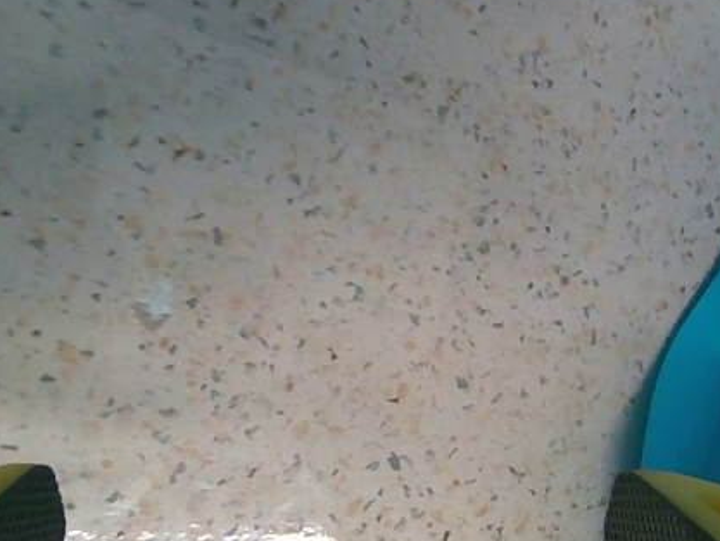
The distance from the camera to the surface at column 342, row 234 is 154 millimetres.
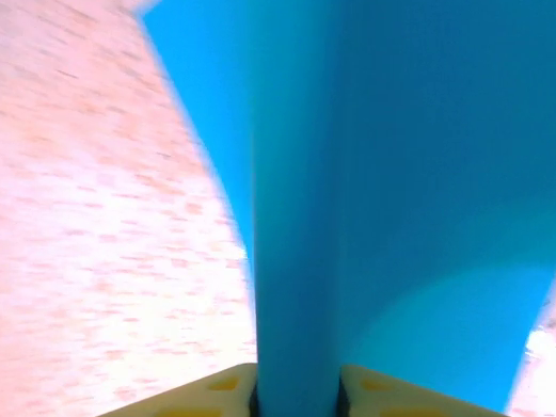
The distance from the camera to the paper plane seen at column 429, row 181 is 122 millimetres.
